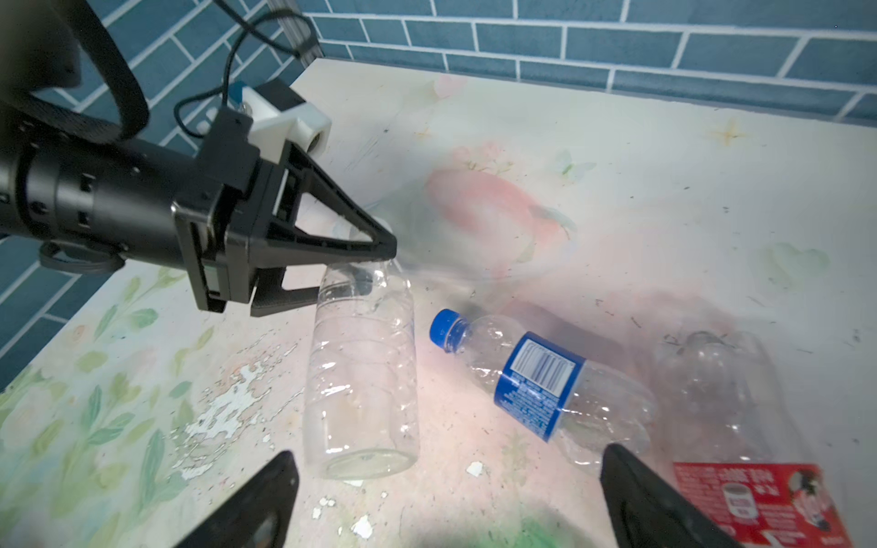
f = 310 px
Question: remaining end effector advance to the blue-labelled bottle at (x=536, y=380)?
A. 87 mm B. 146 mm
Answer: A

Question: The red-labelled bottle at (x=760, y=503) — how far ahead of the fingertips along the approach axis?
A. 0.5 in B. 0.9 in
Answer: B

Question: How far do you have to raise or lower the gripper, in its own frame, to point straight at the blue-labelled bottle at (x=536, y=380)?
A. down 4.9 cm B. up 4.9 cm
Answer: A

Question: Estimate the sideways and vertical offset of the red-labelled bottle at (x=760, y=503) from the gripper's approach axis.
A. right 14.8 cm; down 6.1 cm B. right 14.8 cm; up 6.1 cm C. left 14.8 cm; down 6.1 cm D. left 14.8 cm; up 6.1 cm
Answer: A

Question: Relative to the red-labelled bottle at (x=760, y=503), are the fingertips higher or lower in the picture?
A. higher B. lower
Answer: A

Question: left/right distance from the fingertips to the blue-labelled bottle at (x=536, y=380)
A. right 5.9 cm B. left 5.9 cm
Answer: A

